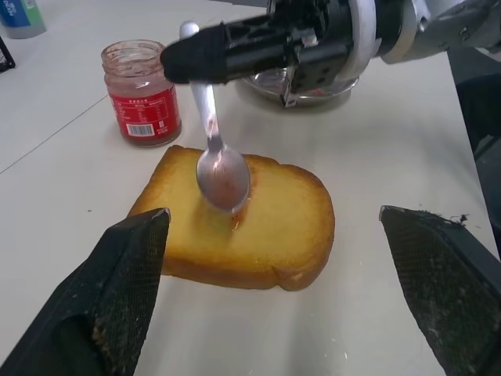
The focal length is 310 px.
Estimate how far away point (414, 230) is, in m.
0.08
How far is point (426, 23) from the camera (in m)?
0.17
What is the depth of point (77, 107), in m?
0.33
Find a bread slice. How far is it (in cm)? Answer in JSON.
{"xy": [275, 243], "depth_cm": 19.2}
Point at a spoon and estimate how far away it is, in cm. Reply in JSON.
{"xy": [223, 176], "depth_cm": 15.9}
